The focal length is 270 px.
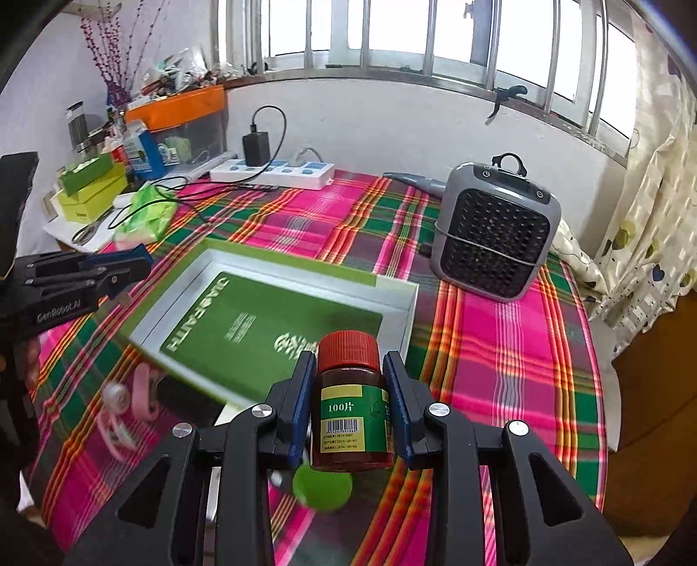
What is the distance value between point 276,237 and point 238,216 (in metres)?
0.09

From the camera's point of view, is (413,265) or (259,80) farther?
(259,80)

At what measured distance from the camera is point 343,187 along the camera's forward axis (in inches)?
17.47

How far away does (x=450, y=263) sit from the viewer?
0.25 m

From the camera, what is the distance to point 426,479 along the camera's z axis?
0.15 metres

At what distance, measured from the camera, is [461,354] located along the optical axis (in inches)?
8.58

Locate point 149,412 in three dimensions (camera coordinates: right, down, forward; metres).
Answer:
(-0.155, 0.094, 0.152)

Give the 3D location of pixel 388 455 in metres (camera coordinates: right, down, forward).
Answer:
(0.014, 0.055, 0.078)

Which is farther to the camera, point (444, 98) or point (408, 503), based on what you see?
point (444, 98)

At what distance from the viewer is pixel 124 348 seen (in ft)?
0.67

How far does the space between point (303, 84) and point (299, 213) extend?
40.2 cm

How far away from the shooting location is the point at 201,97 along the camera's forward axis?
17.67 inches

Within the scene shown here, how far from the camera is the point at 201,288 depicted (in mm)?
263

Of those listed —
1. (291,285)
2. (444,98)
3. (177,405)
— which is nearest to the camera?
(177,405)

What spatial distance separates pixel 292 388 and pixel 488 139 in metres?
0.62

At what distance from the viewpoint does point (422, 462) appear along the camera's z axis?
0.06 metres

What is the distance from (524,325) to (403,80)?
0.53 meters

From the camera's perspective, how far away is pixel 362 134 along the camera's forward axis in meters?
0.55

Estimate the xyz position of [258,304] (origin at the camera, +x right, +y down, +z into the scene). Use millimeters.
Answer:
(-86, 12, 251)

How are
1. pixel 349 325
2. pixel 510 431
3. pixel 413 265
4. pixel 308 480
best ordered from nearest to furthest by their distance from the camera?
pixel 510 431 → pixel 308 480 → pixel 349 325 → pixel 413 265

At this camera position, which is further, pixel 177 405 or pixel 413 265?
pixel 413 265

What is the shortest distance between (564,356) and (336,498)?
0.26 m

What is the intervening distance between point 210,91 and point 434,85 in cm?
53.1
